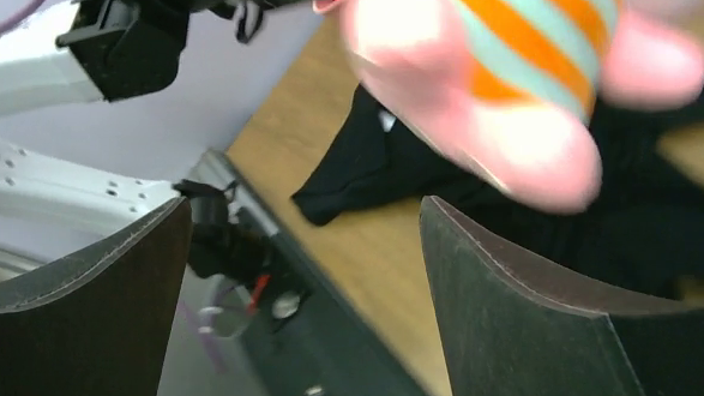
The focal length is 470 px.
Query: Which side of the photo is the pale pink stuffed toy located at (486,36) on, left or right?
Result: right
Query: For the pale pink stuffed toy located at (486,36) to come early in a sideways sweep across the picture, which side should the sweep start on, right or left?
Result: right
